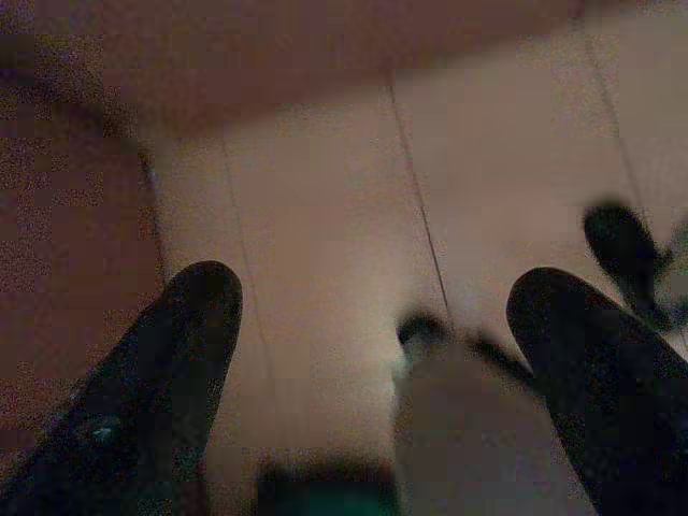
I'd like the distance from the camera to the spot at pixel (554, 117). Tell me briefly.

Looking through the camera, the spot at pixel (554, 117) is about 59.8 cm away.

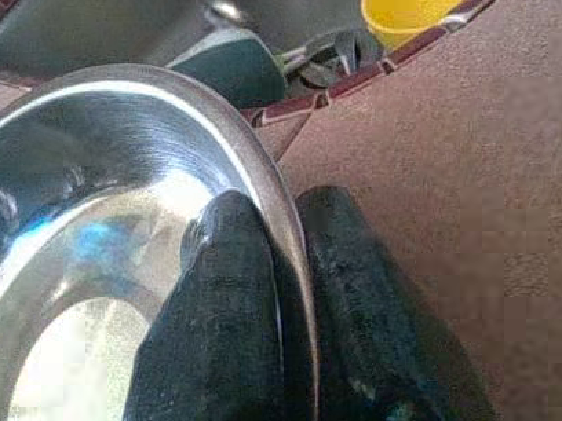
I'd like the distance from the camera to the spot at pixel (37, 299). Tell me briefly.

Looking through the camera, the spot at pixel (37, 299) is about 17.1 cm away.

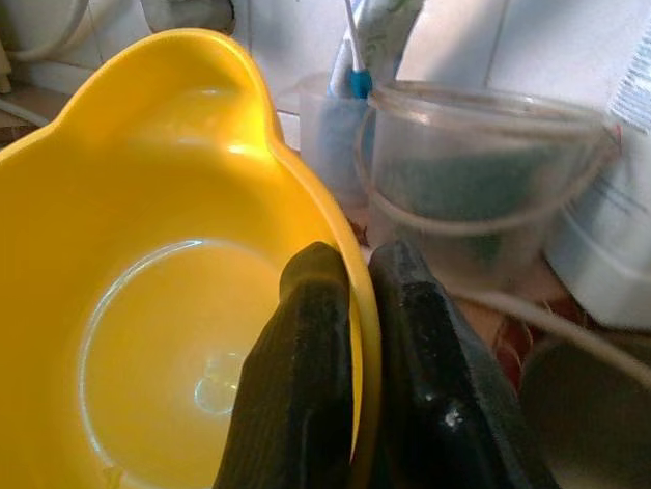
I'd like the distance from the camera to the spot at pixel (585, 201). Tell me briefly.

Looking through the camera, the spot at pixel (585, 201) is about 21.7 cm away.

